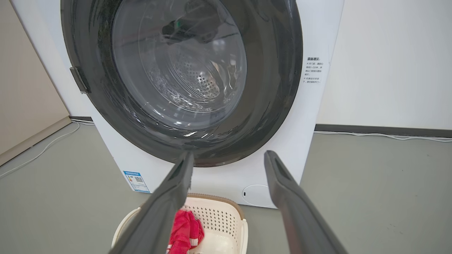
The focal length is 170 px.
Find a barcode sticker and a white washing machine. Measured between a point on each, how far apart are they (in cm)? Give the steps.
Barcode sticker: at (137, 182), depth ≈ 63.1 cm
White washing machine: at (200, 71), depth ≈ 40.8 cm
Difference across the image ≈ 42.9 cm
Depth difference = 63.1 - 40.8 = 22.3 cm
Total distance = √(difference across the image² + depth difference²) = √(42.9² + 22.3²) = 48.3 cm
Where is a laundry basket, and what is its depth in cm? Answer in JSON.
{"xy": [219, 212], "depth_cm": 49.4}
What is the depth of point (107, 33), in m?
0.347
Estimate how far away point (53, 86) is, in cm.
99.9
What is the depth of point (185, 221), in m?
0.483
